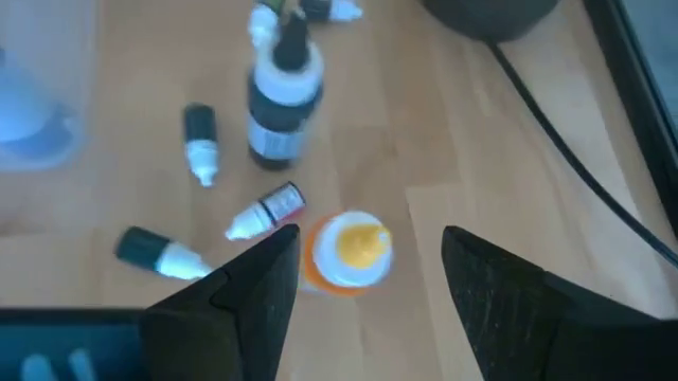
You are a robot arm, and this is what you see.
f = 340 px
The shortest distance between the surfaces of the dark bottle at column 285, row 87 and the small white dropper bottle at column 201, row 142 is 1.9 cm.
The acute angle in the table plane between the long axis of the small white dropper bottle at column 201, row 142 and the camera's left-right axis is 84°.
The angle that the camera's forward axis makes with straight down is 22°.
